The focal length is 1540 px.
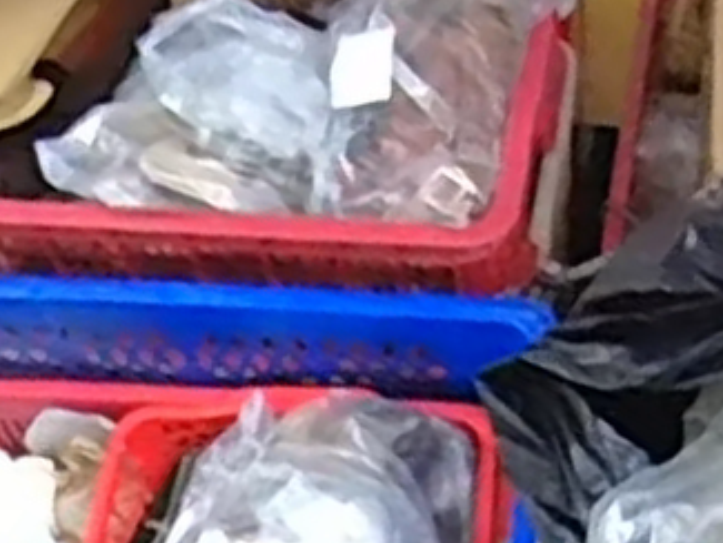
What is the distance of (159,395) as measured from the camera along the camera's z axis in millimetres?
1198

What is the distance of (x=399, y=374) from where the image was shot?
116.8cm

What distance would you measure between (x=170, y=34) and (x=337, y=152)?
0.16 metres

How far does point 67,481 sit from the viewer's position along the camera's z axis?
1.23 m

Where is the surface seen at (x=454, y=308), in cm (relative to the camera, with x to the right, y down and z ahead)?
(6.6, 2.6, 109.1)

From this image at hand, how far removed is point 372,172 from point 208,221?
125mm

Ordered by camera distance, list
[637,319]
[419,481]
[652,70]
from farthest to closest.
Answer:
[652,70], [419,481], [637,319]

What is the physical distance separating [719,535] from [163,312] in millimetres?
511

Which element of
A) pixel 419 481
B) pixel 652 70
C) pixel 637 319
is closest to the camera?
pixel 637 319

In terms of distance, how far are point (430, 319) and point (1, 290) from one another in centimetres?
31.5

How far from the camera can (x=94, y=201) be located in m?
1.12

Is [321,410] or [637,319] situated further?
[321,410]

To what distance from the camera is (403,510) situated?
1.05 metres

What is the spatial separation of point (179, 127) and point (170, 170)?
32 mm

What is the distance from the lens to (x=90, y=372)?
1.21m

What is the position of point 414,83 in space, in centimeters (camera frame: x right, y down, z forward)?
(4.0, -13.9, 115.4)

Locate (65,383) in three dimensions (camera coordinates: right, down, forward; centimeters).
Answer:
(-23.1, 8.9, 122.1)

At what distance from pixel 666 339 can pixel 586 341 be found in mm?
61

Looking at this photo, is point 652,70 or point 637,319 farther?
point 652,70

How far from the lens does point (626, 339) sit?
826mm

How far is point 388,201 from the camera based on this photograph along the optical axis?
1.12 meters

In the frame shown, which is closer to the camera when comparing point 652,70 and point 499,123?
point 499,123

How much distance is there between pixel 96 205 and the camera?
1128 mm
